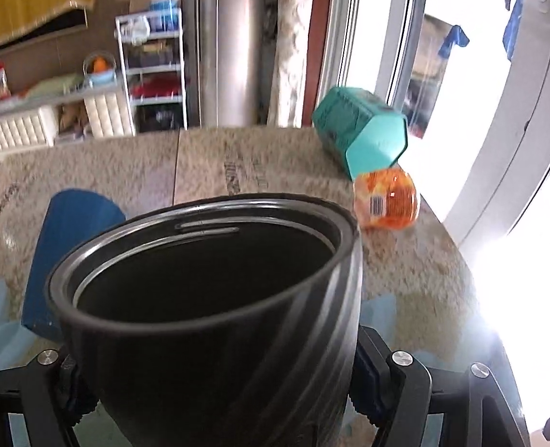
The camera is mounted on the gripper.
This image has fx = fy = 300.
- So is the point at 250,121 further from the camera than 0.8 meters, would you say? Return a boolean.
- True
- camera to the black ribbed cup at 216,332 distance pls
Measure in metres. Roughly is fine.
- Roughly 0.05 meters.
- Which is nearer to us in this shot, the point at 84,12 or the point at 335,171?
- The point at 335,171.
- Estimate how far from the lens the point at 216,108 is. Measure in metres. Roughly is fine.
- Roughly 1.50 meters.
